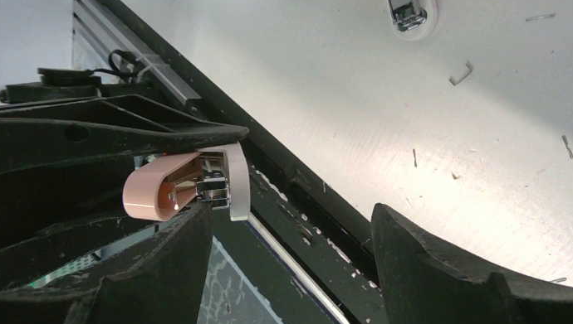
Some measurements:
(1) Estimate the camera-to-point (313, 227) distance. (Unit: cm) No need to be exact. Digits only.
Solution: 31
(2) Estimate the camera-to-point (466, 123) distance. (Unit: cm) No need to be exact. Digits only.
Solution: 21
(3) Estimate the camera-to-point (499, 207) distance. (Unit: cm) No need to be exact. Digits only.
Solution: 21
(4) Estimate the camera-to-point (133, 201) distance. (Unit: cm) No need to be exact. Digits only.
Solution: 15
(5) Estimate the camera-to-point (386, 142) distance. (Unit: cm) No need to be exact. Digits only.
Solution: 25
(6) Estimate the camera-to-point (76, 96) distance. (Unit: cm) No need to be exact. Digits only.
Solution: 36
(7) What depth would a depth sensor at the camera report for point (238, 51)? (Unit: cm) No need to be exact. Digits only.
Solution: 35
